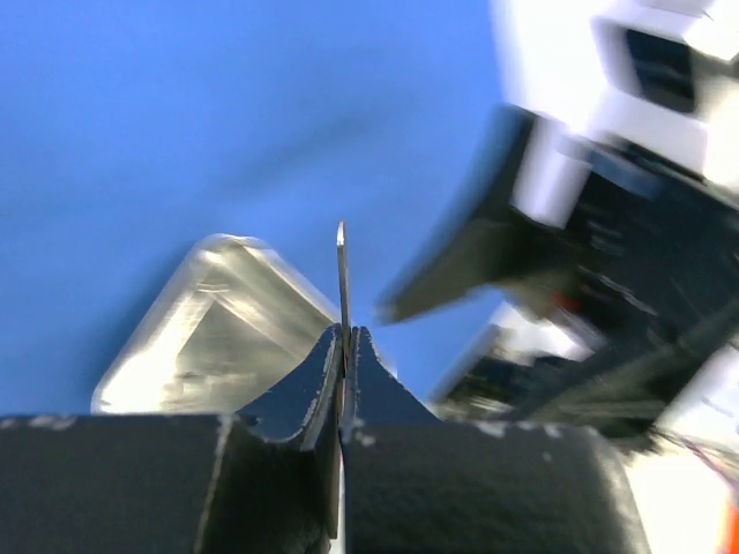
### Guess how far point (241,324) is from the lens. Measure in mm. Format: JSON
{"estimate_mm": 386}

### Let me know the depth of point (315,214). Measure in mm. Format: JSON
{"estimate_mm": 433}

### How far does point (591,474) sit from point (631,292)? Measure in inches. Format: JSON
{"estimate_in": 7.1}

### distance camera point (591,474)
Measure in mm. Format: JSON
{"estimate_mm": 31}

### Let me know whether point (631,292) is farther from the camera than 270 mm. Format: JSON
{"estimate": false}

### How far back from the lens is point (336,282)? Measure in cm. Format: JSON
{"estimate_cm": 45.7}

